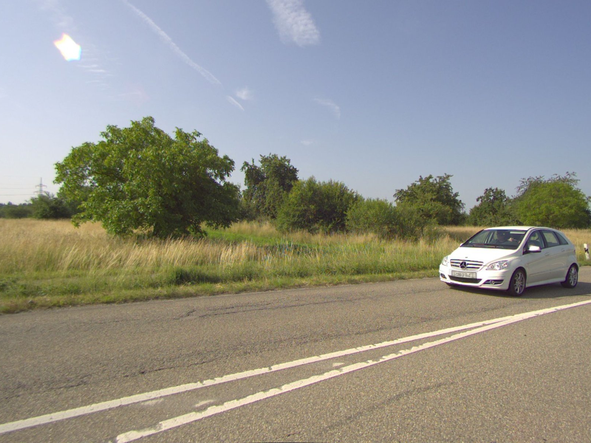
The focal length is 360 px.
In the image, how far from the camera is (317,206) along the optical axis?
36727mm

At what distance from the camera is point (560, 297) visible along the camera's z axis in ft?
25.6

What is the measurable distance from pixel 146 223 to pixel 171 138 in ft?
18.0

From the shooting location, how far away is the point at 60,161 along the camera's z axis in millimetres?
18840

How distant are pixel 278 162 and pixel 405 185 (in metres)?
20.3

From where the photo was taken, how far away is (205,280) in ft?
31.6

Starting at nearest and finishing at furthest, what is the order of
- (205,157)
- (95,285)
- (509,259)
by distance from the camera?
(95,285)
(509,259)
(205,157)

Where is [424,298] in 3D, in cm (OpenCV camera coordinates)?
(263, 151, 744)

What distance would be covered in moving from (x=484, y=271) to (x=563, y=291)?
172cm

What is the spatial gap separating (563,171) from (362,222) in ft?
188

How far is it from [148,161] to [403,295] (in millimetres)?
15458

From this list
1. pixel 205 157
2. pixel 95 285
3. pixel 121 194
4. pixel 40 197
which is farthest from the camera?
pixel 40 197

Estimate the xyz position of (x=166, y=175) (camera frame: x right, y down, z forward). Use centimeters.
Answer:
(-686, -234, 1914)

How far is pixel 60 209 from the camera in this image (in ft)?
229

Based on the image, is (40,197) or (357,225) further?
(40,197)

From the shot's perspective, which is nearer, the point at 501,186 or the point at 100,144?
the point at 100,144

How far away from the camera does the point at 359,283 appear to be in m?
9.23

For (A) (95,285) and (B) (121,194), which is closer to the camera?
(A) (95,285)

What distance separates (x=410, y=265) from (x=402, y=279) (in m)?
4.16

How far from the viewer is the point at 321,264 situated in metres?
12.0

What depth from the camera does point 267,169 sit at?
5095 cm

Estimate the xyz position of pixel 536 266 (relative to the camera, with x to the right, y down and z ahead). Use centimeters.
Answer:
(580, 104, 889)

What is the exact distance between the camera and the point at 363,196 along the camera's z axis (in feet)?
107
